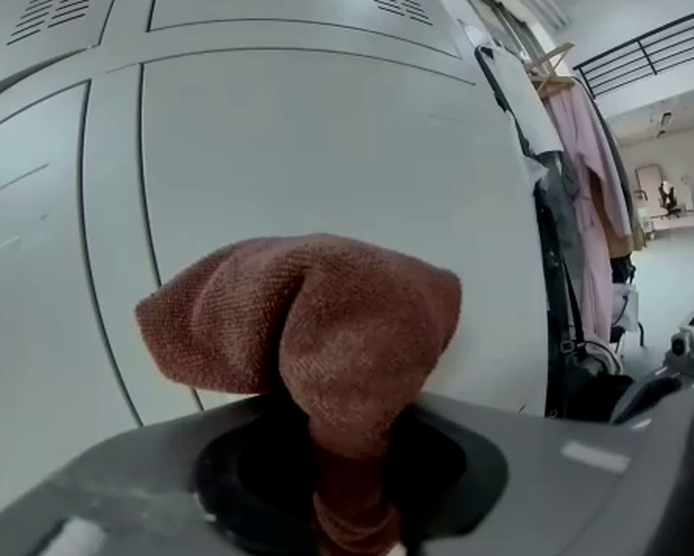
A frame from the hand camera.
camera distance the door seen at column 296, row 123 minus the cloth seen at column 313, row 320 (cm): 4.1
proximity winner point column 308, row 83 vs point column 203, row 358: point column 203, row 358
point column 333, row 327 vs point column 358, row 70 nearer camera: point column 333, row 327
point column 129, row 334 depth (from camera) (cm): 7.4
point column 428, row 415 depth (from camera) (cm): 6.4
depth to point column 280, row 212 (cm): 10.0
